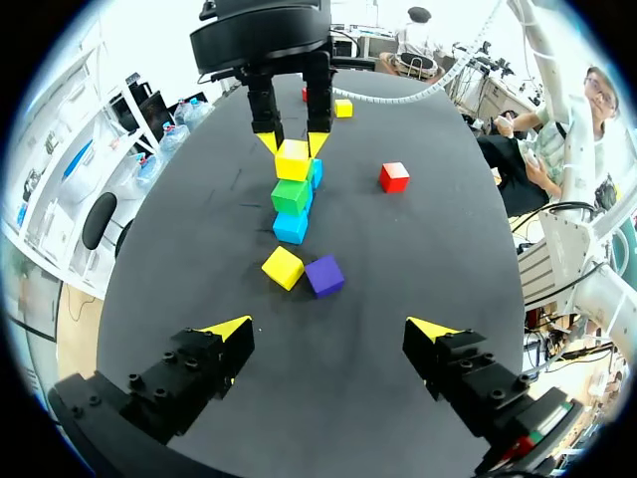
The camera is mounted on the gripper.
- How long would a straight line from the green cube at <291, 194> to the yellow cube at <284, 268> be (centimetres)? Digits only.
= 7
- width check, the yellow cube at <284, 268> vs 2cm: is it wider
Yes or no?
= yes
